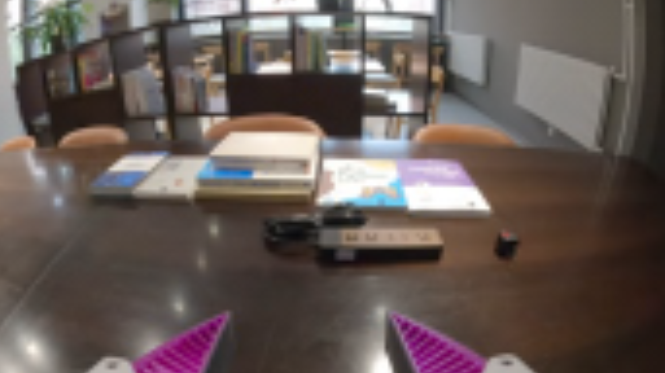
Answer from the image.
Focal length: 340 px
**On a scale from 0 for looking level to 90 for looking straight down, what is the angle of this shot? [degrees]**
28

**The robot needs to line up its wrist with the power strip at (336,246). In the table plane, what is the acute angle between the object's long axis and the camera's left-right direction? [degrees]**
3

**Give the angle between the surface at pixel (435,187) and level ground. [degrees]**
1

